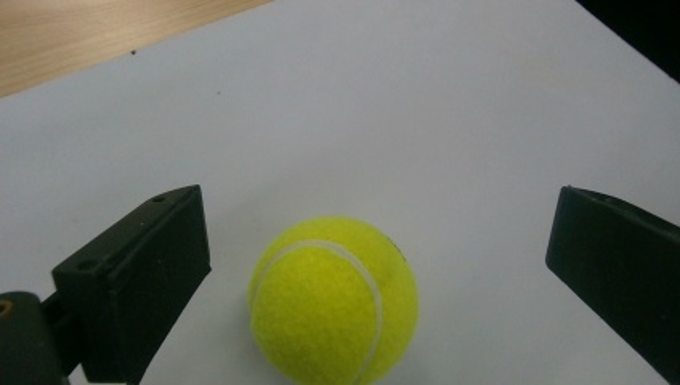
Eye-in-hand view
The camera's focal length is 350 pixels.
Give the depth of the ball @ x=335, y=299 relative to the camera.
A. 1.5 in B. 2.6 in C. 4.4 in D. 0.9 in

C. 4.4 in

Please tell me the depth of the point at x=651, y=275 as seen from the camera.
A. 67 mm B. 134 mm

A. 67 mm

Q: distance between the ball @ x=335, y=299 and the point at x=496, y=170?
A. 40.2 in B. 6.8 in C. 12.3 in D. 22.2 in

B. 6.8 in

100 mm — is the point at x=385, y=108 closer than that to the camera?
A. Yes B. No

B. No

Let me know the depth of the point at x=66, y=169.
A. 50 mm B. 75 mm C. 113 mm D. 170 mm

D. 170 mm

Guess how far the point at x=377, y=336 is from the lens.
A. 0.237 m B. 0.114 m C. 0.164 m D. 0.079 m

B. 0.114 m

